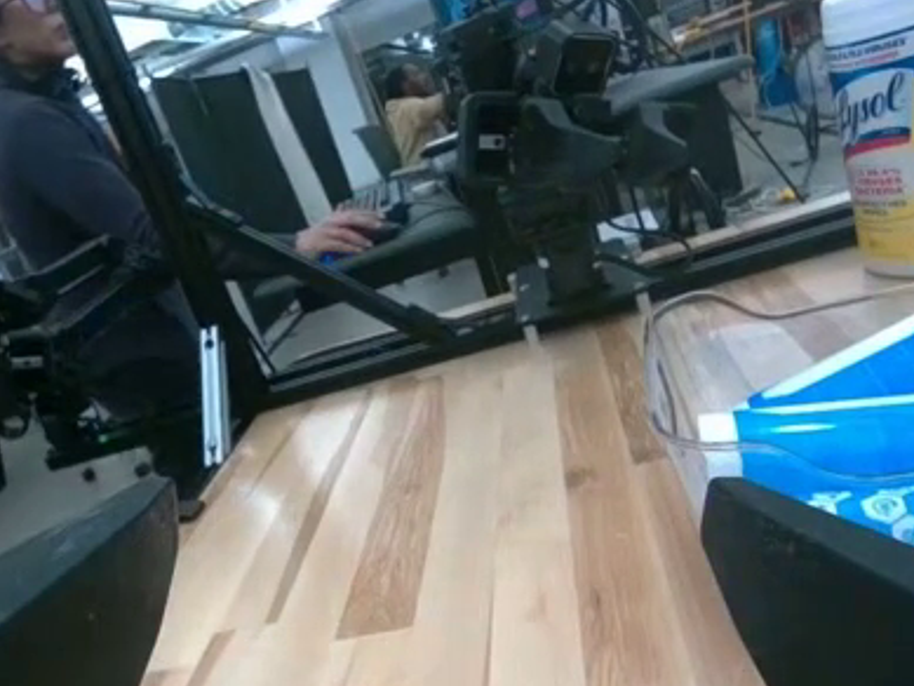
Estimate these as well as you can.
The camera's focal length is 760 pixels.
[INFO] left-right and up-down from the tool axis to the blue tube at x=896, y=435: 20.8 centimeters right and 7.9 centimeters down
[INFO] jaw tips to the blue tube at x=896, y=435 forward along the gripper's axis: 18.9 centimeters
